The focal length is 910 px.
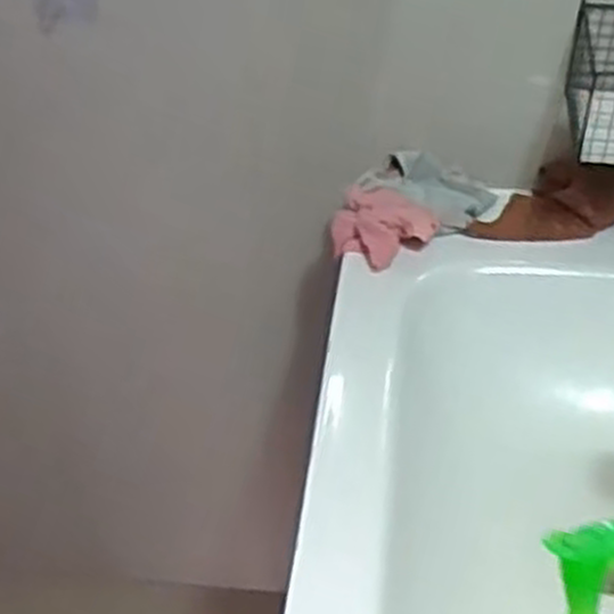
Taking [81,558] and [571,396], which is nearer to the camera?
[571,396]

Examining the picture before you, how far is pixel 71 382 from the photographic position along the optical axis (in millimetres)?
1593

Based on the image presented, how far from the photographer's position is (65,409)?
161.5 centimetres

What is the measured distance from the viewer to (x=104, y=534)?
5.379ft

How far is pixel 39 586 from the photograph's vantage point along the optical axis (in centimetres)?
162.1

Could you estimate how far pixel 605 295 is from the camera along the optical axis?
850 millimetres

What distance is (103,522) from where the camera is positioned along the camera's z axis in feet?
5.383

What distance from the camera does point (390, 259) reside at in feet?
3.035

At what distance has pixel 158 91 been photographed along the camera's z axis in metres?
1.227

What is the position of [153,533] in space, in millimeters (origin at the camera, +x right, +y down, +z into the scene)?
(-275, 405, 1595)

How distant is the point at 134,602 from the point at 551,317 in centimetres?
104.9

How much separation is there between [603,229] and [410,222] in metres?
0.203

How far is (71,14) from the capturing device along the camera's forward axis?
1.090 metres

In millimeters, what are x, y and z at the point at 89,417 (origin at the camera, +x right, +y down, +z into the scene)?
(-384, 197, 1603)

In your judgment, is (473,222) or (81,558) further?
(81,558)

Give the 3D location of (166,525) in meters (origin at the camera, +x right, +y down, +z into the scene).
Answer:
(-0.248, 0.387, 1.580)

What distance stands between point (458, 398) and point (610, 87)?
0.298m

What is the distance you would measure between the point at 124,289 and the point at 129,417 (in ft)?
0.802

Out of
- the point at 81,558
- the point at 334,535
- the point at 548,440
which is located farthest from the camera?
the point at 81,558

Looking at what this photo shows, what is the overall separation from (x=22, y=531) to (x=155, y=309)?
1.710 feet

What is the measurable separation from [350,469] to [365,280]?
0.745 ft

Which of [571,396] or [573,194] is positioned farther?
[573,194]

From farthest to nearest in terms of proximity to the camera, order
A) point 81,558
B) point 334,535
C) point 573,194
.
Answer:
point 81,558
point 573,194
point 334,535
